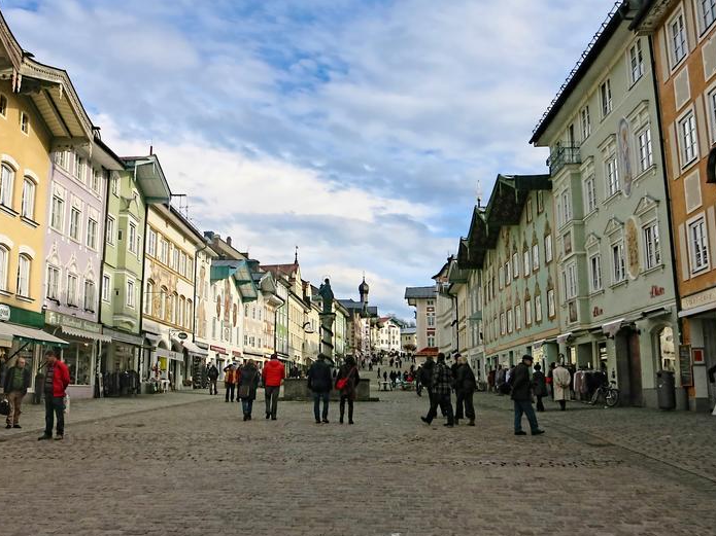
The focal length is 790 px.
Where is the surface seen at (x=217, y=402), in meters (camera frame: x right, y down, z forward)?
(-5.98, 5.75, 33.19)

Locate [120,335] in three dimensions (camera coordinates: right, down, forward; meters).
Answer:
(-11.72, 3.35, 37.99)

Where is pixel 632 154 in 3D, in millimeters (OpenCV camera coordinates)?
(9785, -4070, 28970)

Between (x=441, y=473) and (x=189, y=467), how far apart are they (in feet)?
11.3

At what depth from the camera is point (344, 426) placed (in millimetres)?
18804

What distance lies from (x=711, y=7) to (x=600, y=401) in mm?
14194

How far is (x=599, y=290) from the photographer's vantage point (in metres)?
33.5

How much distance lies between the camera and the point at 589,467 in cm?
1123

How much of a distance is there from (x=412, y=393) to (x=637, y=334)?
2166cm

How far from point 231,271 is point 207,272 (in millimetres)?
5350

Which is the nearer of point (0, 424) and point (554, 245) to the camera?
point (0, 424)

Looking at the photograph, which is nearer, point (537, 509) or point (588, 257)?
point (537, 509)

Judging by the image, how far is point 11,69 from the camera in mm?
23260

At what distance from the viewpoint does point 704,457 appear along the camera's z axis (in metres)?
12.2

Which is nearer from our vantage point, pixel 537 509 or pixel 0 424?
pixel 537 509

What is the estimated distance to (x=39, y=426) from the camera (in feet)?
59.4

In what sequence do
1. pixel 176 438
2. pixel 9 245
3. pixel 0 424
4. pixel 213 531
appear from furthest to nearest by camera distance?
pixel 9 245 > pixel 0 424 > pixel 176 438 > pixel 213 531

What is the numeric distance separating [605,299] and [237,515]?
2754 centimetres

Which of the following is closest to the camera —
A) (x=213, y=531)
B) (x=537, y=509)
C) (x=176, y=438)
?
(x=213, y=531)

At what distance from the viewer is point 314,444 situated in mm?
14074

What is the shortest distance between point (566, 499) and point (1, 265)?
76.2 feet

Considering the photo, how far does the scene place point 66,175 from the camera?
32102 millimetres

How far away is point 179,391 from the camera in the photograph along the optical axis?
157 feet
